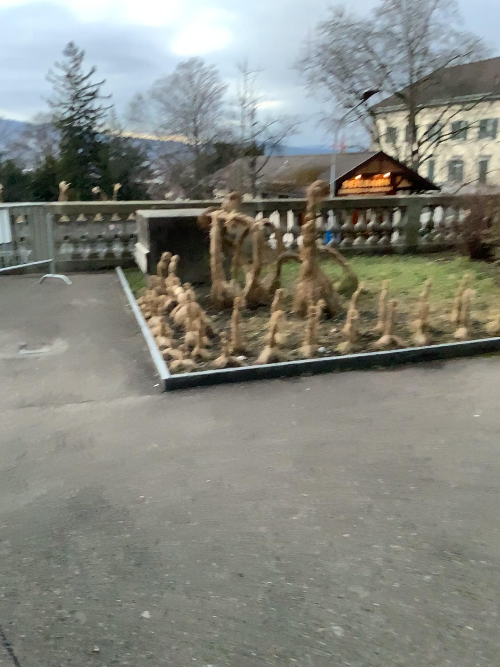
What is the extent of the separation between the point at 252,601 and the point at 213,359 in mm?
2456

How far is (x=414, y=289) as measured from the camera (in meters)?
4.92

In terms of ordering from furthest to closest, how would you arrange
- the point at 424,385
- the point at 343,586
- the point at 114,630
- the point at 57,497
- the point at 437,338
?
the point at 437,338 > the point at 424,385 > the point at 57,497 > the point at 343,586 > the point at 114,630

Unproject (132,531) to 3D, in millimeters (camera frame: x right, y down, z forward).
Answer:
(-486, 859, 2318)

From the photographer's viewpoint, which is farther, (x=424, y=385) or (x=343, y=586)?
(x=424, y=385)

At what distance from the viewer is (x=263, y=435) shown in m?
3.19

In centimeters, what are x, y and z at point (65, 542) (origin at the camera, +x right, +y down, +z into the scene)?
(-75, 88, 225)

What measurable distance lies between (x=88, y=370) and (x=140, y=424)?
1118mm

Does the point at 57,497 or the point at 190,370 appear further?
the point at 190,370

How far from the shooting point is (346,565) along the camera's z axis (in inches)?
83.4

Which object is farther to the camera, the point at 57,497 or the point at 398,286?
the point at 398,286

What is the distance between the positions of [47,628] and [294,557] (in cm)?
91

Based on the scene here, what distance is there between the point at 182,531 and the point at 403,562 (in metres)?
0.90

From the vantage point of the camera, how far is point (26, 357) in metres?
4.48

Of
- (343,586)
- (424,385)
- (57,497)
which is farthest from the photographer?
(424,385)

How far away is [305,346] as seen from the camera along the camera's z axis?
454 centimetres

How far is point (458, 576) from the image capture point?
2.07 metres

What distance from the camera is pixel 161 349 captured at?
4.48 metres

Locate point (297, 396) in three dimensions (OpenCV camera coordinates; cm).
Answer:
(32, 47, 373)

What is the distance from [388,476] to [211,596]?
1.14m

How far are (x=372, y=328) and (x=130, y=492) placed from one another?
2.84m

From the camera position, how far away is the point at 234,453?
2.98m

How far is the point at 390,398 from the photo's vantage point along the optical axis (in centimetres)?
366
